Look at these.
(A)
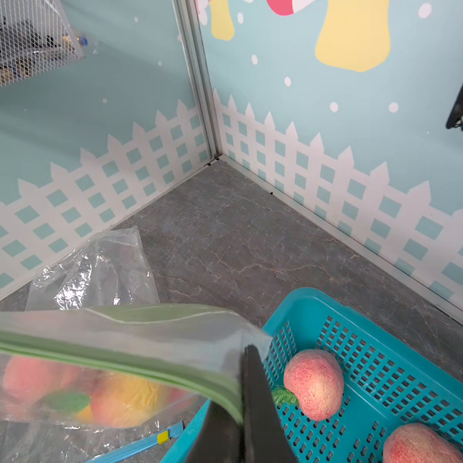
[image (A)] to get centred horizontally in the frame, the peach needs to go left.
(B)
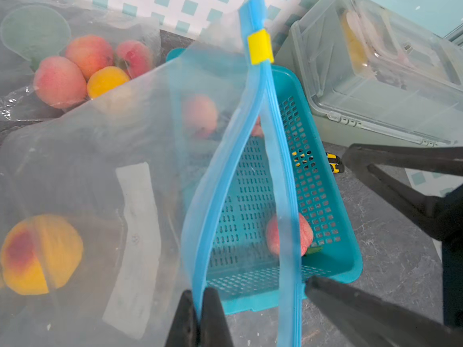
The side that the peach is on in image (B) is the left.
